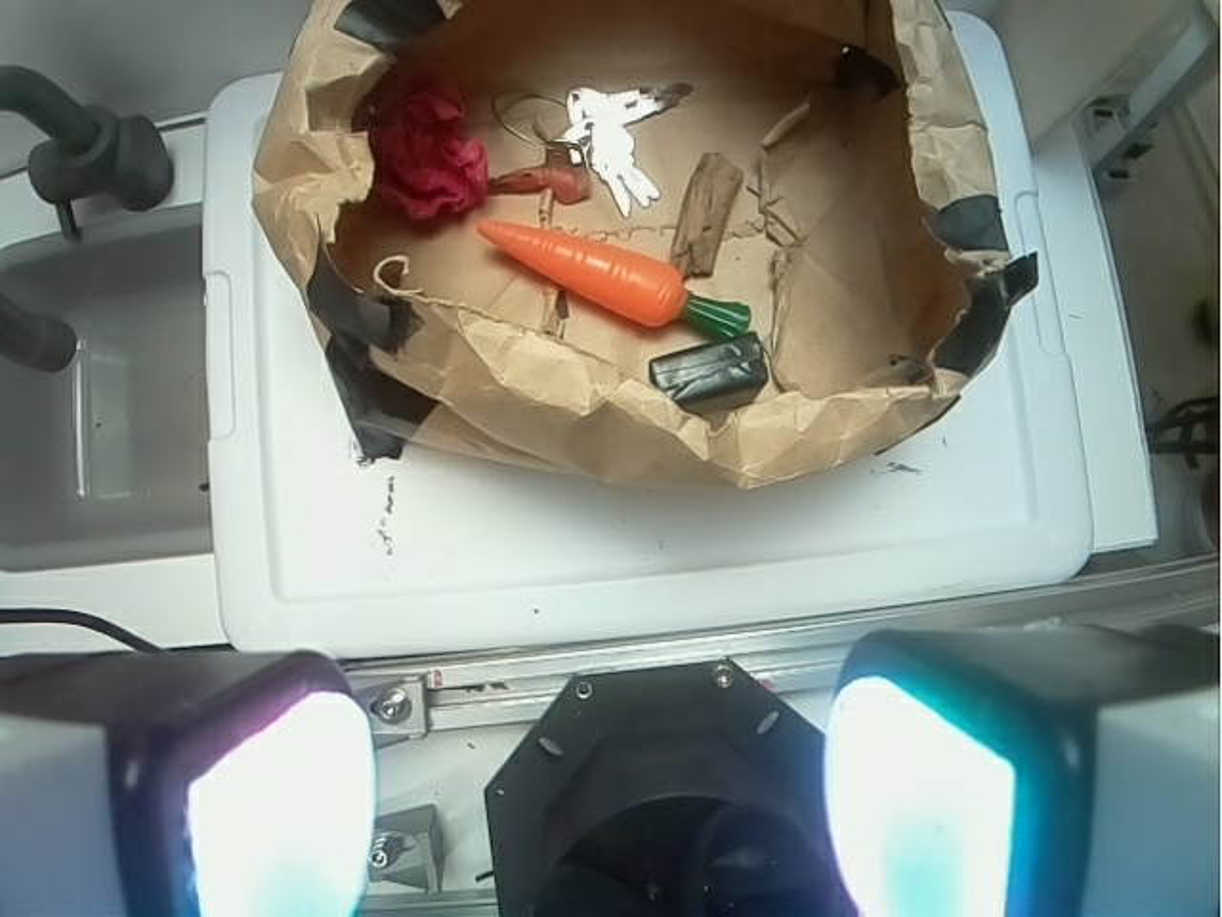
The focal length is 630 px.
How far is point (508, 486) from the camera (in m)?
0.29
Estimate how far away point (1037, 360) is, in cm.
29.1
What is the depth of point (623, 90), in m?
0.31
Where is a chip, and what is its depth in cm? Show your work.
Pixel: (707, 209)
Edges: (680, 208), (725, 223)
Size in the image = sqrt((725 - 680)**2 + (223 - 208)**2) = 47 px
Actual size ~ 2.3 cm
Distance = focal length * actual size / size in the image = 630 * 2.3 / 47 = 30.8 cm
